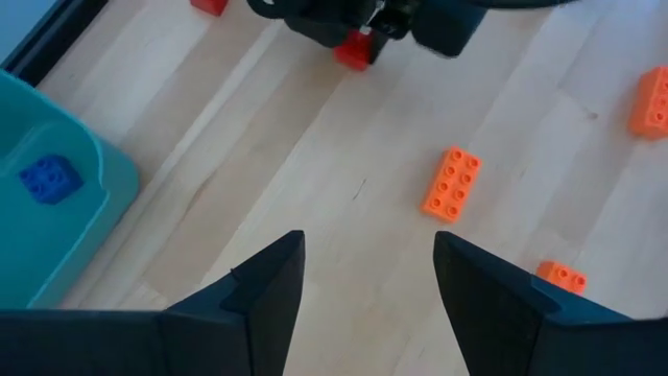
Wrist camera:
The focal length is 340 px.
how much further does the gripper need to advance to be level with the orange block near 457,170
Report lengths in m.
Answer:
~0.200 m.
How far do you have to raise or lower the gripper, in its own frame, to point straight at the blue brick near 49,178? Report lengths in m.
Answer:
0.032 m down.
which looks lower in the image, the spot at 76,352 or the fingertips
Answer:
The spot at 76,352.
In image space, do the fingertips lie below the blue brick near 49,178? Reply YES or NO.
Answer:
YES.
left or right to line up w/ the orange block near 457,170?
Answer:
Right.
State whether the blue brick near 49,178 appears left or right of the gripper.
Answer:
Left.
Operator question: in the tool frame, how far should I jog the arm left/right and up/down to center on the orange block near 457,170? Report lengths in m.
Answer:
0.099 m to the right and 0.032 m down.
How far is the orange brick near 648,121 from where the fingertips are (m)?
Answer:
~0.367 m.
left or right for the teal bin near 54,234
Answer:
Left.
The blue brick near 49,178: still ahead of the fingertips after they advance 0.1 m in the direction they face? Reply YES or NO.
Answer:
YES.
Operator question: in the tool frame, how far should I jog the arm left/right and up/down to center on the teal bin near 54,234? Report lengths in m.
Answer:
0.267 m to the left and 0.085 m down.
